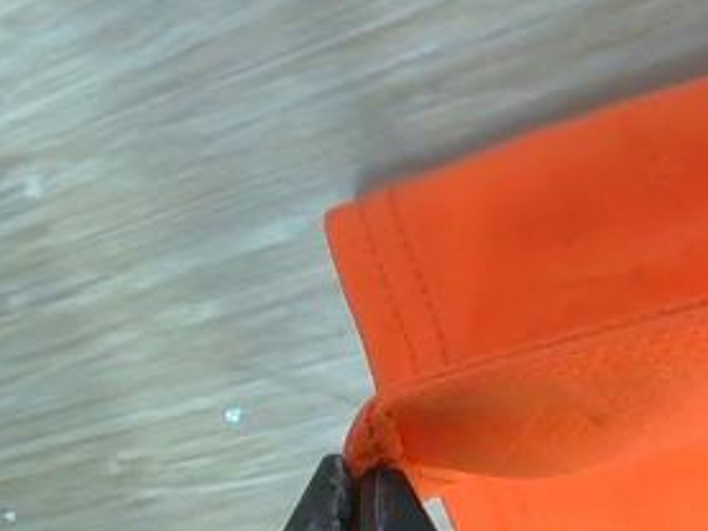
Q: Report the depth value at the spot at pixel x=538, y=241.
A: 20.4 cm
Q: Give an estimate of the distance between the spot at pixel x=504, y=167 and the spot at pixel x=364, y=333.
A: 4.8 cm
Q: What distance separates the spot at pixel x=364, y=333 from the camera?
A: 22.1 cm
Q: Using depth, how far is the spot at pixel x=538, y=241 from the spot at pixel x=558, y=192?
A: 1.1 cm
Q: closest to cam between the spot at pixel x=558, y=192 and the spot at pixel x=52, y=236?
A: the spot at pixel x=558, y=192
